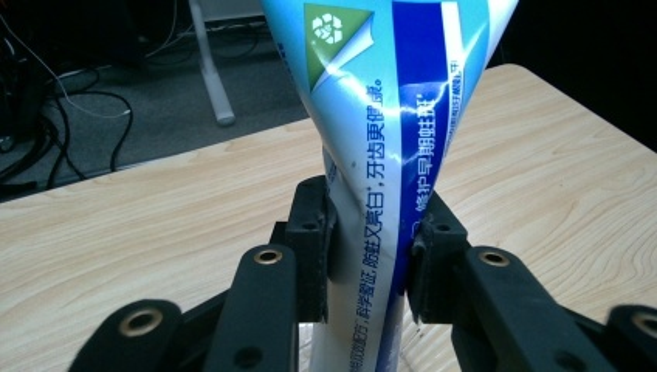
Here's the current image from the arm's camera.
the glossy blue-and-white toothpaste tube at (388, 117) depth value (cm): 7.2
depth margin the spot at pixel (34, 82) over the spot at pixel (120, 183) (cm): 96.3
depth reading for the spot at pixel (196, 318) (cm): 6.3
the spot at pixel (85, 31) z distance from camera (cm): 132.2
the spot at pixel (510, 140) depth (cm): 40.8
the spot at pixel (82, 324) z distance from camera (cm): 25.1
the glossy blue-and-white toothpaste tube at (388, 117)–the spot at pixel (510, 140) distance (cm): 39.8
